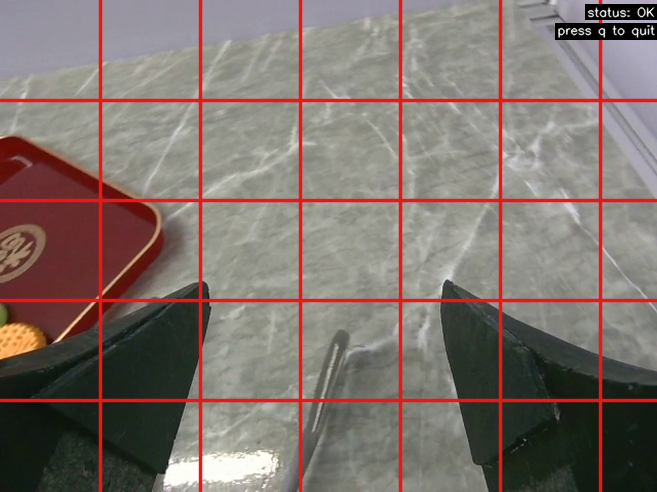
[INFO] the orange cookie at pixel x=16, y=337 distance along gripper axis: 3.7 cm
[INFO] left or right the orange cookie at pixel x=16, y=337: left
